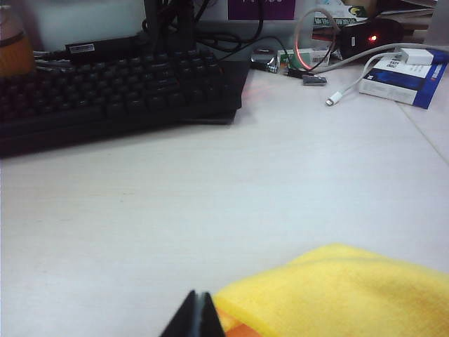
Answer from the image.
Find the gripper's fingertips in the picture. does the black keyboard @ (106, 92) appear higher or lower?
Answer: In the picture, the black keyboard @ (106, 92) appears higher than the gripper's fingertips.
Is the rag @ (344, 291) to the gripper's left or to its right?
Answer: The rag @ (344, 291)? right.
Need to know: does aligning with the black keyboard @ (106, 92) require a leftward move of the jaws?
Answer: Yes
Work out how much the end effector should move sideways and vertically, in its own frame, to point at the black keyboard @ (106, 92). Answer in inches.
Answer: In the end effector's frame, pointing the fingers straight at the black keyboard @ (106, 92) calls for a shift of 5.8 in left and 1.1 in down.
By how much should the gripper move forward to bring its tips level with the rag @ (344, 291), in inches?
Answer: 3.1 in more.
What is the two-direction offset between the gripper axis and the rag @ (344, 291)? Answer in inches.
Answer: Aligning the claw with the rag @ (344, 291) in the gripper's frame takes 3.2 in right and 3.5 in down.
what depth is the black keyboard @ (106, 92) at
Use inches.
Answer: The camera is 15.6 in from the black keyboard @ (106, 92).
